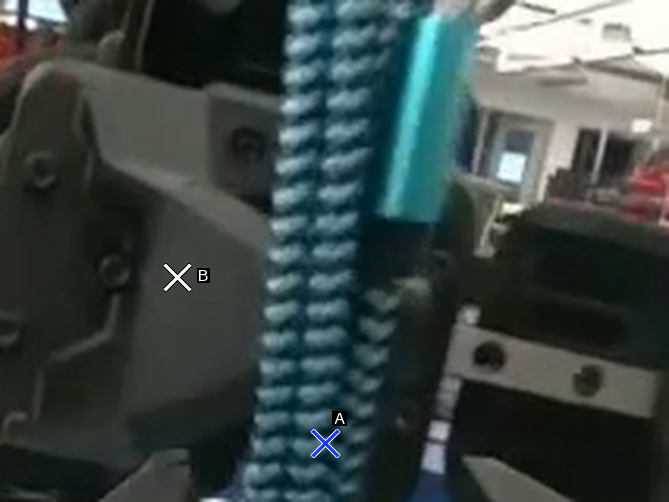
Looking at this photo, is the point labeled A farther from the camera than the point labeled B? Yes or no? No.
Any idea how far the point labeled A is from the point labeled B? 0.05 m.
